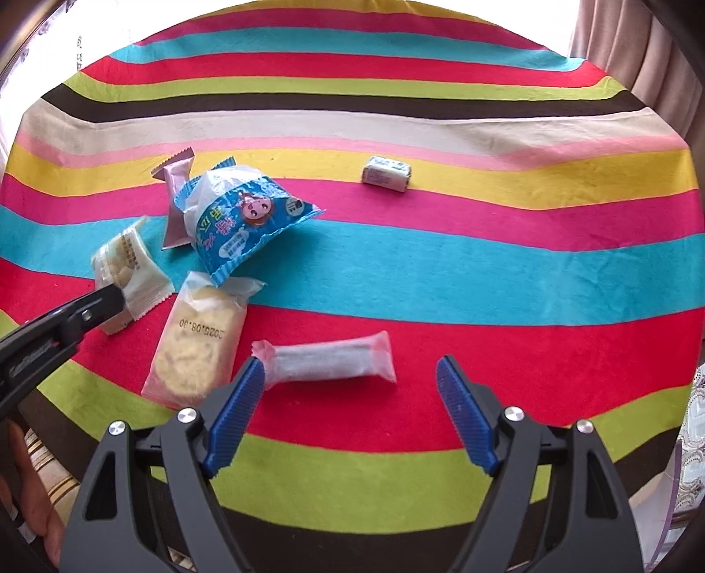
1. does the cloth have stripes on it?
yes, lots of them
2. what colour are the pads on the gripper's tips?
blue
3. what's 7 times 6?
42
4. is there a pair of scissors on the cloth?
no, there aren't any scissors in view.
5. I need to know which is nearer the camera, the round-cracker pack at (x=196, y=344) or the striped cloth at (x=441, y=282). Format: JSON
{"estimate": "round-cracker pack"}
